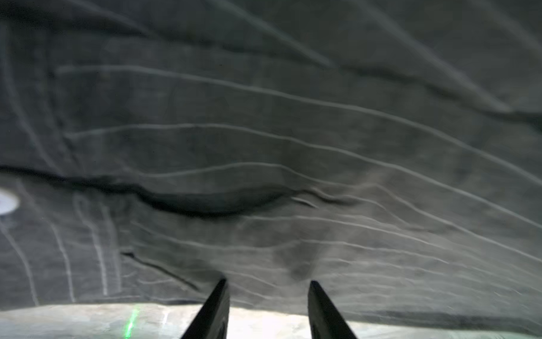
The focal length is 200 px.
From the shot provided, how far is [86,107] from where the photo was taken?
0.157 feet

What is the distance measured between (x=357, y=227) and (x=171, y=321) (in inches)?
6.93

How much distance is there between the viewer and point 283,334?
0.225 m

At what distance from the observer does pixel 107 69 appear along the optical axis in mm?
45

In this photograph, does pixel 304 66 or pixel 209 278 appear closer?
pixel 304 66

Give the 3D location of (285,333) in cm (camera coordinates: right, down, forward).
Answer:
(1.6, 17.5, 22.3)

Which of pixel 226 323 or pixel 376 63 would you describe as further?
pixel 226 323

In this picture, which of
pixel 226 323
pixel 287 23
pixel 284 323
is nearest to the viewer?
pixel 287 23

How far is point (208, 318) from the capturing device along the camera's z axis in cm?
6.7

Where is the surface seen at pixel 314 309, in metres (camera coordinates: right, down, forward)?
(0.018, 0.054, 0.081)

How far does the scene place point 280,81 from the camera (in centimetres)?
5.0

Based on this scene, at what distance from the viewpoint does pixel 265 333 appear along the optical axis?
0.216 m

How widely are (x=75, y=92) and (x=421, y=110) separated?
87 mm

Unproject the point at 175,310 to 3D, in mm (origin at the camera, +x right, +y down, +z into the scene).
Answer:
(-75, 104, 153)

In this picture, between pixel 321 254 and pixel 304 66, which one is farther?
pixel 321 254

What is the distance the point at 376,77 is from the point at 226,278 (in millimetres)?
110

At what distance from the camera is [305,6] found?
0.042m

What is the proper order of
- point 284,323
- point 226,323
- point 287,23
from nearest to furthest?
point 287,23 < point 226,323 < point 284,323

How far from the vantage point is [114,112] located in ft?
0.162

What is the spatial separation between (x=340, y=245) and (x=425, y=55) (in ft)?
0.263

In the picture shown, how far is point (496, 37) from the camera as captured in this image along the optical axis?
0.155ft
